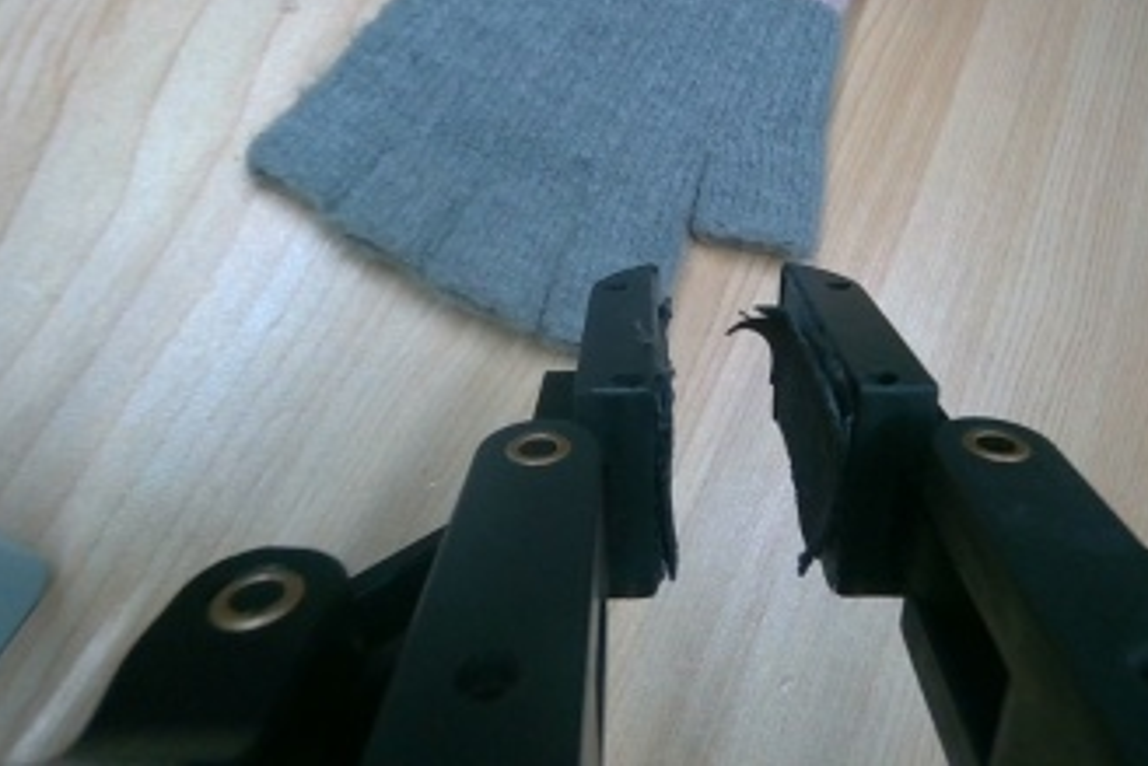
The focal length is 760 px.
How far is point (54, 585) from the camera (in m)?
0.13
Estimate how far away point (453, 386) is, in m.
0.15
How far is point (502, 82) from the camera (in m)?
0.18
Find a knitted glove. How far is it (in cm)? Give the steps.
Position in the image: (568, 110)
Endpoints: (264, 134), (820, 134)
Apparent span = 820 - 264 = 556 px
Physical span ≈ 12.7 cm
Distance = focal length · physical span / apparent span = 760 · 12.7 / 556 = 17.4 cm
